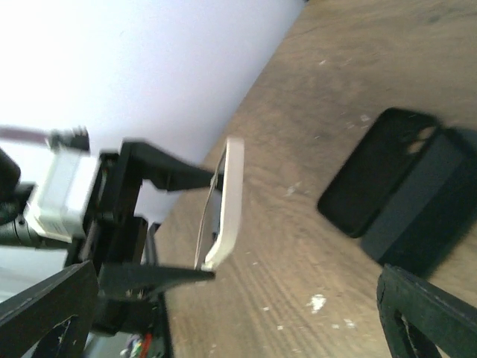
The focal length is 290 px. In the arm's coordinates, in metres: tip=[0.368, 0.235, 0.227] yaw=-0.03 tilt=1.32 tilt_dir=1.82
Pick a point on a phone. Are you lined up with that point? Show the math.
Phone: pixel (401, 133)
Where the gripper would land if lowered straight down: below the image
Gap right in the image ≈ 0.041 m
Gap up in the image ≈ 0.217 m
Image right, in the arm's axes = (cos(yaw), sin(yaw)) = (cos(-0.03), sin(-0.03)) = (1.000, -0.030)
Image up, in the arm's axes = (-sin(yaw), cos(yaw)) = (0.030, 1.000)
Move = gap right · image right + gap up · image up = 0.041 · (1.000, -0.030) + 0.217 · (0.030, 1.000) = (0.048, 0.216) m
New position = tip + move = (0.368, 0.235) + (0.048, 0.216) = (0.416, 0.451) m
Length of the move = √(0.048² + 0.216²) = 0.221 m
Lined up (within 0.02 m)? 0.221 ≥ 0.02, so no
